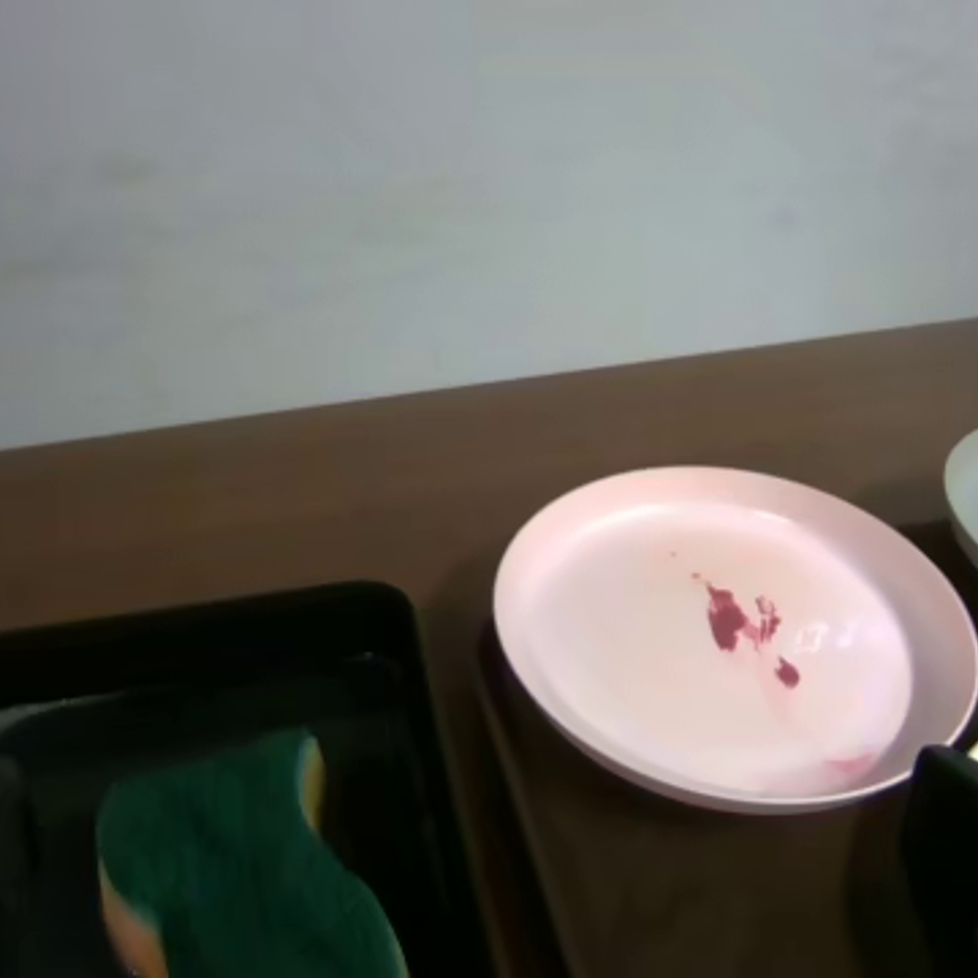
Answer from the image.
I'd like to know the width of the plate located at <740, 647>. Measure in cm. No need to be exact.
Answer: 18 cm.
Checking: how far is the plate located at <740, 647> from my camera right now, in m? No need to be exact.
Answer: 0.36 m.
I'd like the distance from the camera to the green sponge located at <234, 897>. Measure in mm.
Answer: 246 mm.
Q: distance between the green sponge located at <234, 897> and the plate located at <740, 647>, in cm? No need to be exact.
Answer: 22 cm.
